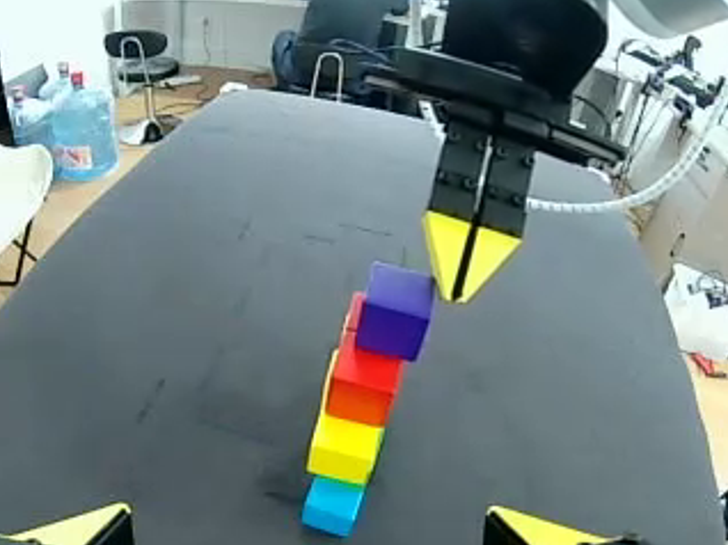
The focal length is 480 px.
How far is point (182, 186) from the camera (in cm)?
52.8
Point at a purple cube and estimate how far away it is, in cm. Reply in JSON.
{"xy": [399, 294], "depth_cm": 21.1}
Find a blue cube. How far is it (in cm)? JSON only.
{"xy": [333, 504], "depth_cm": 26.4}
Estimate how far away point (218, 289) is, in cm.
41.8
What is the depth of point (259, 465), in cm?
30.9
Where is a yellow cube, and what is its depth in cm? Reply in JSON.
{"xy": [342, 447], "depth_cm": 22.5}
